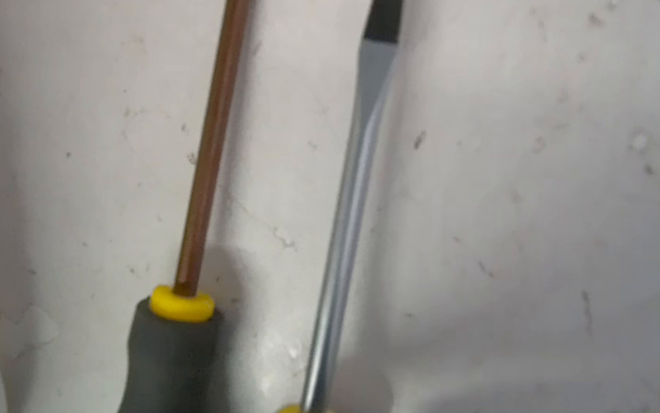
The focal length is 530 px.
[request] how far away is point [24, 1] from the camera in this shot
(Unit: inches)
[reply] About 5.2 in.
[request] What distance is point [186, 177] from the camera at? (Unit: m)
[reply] About 0.116 m.
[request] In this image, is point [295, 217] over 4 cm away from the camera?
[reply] Yep.
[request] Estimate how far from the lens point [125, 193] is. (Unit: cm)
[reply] About 12.3 cm.
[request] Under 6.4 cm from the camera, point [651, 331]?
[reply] Nope.
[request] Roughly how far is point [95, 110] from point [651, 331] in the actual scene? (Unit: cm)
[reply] About 12.0 cm.
